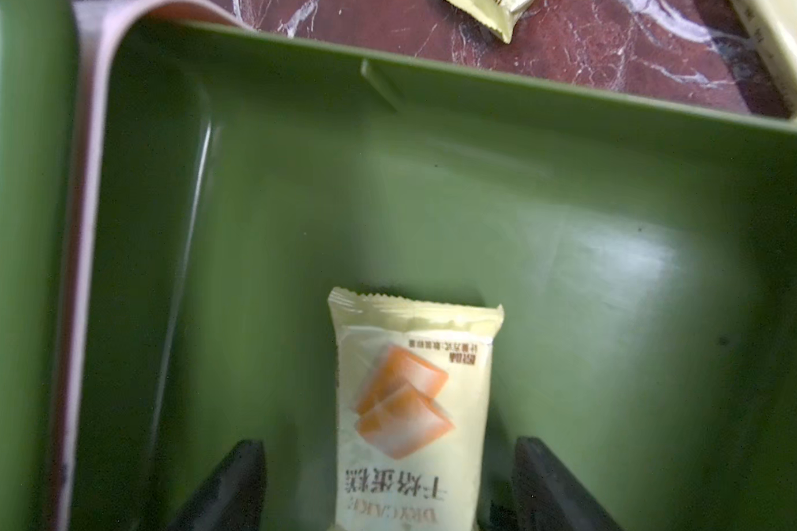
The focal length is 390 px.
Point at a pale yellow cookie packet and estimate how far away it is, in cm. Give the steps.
Location: (413, 347)
Edge pixels: (337, 432), (483, 438)
Size in the image = sqrt((483 - 337)^2 + (438 - 432)^2) = 146 px
Actual size: about 4.4 cm
Depth = focal length * actual size / size in the image = 390 * 4.4 / 146 = 11.8 cm
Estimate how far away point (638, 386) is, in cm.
11.3
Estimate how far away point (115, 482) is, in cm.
14.6
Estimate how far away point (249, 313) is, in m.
0.15
